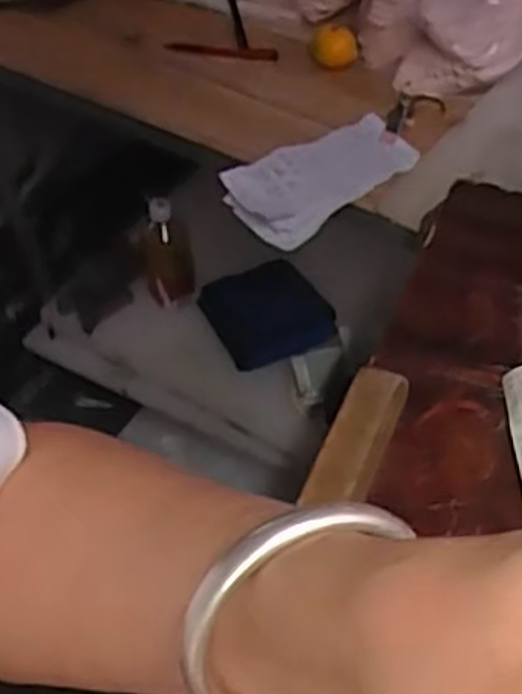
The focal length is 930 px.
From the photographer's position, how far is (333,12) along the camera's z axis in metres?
1.168

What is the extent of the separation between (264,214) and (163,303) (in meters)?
0.460

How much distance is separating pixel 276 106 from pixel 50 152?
1.580ft

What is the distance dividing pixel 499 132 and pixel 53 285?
0.738 meters

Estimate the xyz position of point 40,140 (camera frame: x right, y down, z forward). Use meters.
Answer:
(-0.317, -0.304, 1.460)

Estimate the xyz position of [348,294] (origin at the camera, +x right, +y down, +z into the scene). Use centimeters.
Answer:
(13.3, -7.6, 137.3)

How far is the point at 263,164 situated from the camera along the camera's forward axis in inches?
39.47

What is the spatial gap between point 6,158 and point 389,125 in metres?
0.688

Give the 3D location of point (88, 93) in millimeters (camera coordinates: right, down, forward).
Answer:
(-188, -286, 1109)

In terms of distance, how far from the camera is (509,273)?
0.640m

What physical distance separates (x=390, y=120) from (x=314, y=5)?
0.214 m

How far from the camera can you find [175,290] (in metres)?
1.396

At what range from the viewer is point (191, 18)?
117.8cm

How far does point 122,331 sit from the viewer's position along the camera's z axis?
1.439 m

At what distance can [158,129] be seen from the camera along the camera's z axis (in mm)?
1062

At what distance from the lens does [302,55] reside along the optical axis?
1.136 meters

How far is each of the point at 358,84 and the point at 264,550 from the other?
3.231ft

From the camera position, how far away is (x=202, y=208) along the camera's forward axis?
1.314 m
